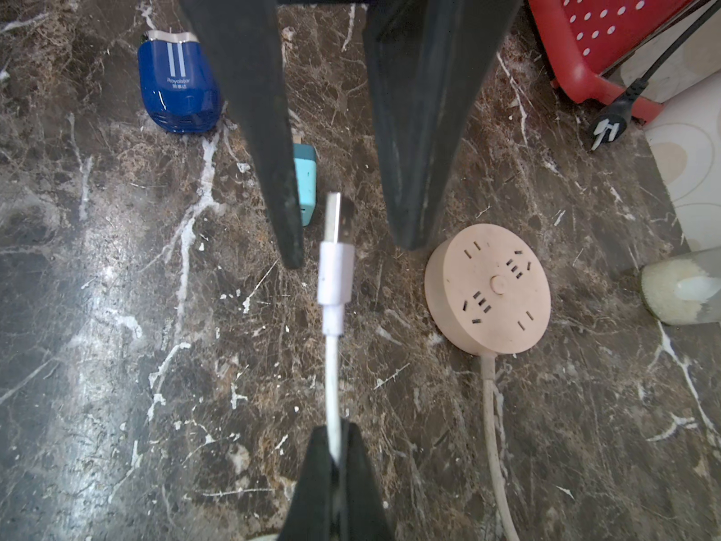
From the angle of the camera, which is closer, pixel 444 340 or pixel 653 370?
pixel 444 340

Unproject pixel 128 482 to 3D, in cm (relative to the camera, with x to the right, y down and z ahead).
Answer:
(-13.7, 11.6, 16.6)

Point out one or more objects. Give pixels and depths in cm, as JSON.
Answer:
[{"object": "usb plug", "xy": [336, 252], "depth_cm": 7.9}]

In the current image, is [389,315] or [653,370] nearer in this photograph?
[389,315]

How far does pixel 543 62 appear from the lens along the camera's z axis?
411 mm

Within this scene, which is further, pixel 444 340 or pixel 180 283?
pixel 444 340

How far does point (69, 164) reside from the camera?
0.200 metres

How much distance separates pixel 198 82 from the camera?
8.45 inches

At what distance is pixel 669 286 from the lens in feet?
1.071

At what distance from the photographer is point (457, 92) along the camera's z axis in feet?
0.223

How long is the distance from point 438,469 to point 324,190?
22.2 centimetres

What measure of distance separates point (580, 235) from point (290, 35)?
357mm

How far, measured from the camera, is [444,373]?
0.250 m

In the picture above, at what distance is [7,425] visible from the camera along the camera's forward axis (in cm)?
15.5

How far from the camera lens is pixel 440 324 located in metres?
0.253

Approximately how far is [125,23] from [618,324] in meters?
0.528

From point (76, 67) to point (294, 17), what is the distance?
0.198 meters

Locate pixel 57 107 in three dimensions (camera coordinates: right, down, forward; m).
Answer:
(-0.227, -0.114, 0.207)
